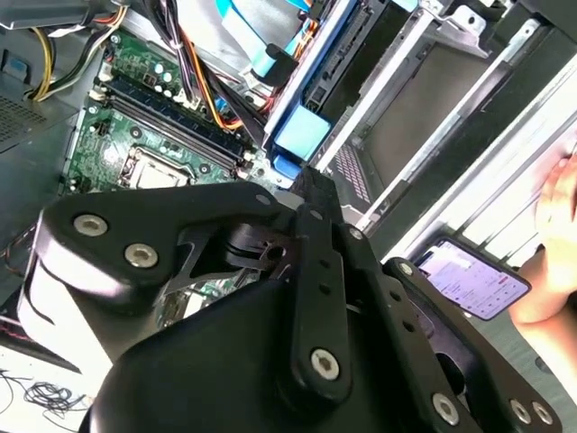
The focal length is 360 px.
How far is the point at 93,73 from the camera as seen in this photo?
33.0cm

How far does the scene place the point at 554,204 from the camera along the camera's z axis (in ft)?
1.231

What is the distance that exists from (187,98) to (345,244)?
24.0 cm

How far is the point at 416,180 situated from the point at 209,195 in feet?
0.449

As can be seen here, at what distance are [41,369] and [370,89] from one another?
1.124ft

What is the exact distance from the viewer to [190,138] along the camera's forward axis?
1.101ft

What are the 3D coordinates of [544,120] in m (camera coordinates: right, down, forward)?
(0.258, -0.094, 0.353)

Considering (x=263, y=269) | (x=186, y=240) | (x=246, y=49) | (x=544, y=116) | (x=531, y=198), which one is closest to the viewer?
(x=186, y=240)

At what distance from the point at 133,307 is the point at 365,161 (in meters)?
0.281

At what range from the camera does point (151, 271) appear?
0.225 feet

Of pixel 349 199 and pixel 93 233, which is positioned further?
pixel 349 199

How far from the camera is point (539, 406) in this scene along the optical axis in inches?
3.33

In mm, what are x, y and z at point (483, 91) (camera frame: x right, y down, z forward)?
(99, -62, 178)

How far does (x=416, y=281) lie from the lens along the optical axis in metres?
0.117

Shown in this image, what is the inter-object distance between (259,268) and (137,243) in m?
0.046

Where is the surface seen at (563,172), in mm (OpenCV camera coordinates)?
(288, -43, 368)

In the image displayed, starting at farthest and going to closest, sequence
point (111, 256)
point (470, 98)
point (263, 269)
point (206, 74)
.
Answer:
point (206, 74) → point (470, 98) → point (263, 269) → point (111, 256)

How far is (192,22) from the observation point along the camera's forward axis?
0.315 meters

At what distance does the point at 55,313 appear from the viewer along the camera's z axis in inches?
2.82

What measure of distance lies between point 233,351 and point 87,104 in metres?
0.353

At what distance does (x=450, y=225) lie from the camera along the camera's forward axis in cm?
42.1

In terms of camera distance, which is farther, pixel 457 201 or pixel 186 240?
pixel 457 201
